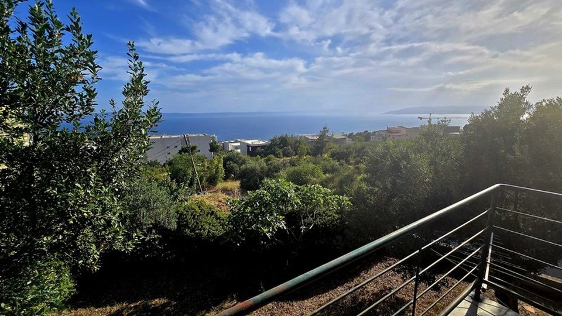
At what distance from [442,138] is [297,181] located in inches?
419

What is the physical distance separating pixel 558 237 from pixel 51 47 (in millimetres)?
8291

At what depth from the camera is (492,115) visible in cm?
592

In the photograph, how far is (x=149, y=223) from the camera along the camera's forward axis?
8328 mm

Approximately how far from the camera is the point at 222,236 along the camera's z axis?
887 cm

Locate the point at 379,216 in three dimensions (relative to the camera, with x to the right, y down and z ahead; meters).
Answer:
(2.50, 1.48, 6.42)

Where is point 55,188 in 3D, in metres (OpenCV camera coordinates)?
(-2.76, 0.38, 3.09)

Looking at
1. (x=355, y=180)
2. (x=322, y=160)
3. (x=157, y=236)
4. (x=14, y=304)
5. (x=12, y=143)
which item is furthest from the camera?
(x=322, y=160)

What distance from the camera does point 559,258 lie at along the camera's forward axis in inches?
179

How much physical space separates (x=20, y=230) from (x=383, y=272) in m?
4.39

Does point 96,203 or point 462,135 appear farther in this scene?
point 462,135

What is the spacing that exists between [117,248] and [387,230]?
225 inches

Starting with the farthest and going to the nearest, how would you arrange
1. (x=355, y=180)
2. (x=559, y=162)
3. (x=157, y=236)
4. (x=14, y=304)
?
1. (x=355, y=180)
2. (x=157, y=236)
3. (x=559, y=162)
4. (x=14, y=304)

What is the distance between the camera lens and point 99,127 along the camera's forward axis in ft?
11.6

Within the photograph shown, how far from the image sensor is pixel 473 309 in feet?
7.39

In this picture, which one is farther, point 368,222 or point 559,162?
point 368,222

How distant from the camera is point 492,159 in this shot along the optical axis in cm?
545

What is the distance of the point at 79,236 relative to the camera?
145 inches

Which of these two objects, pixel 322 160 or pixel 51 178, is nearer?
pixel 51 178

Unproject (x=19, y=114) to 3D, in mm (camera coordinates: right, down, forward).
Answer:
(-3206, -528, 3094)

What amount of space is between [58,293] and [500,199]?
827 cm

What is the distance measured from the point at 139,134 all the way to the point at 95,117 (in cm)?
59

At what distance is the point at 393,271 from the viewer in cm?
654
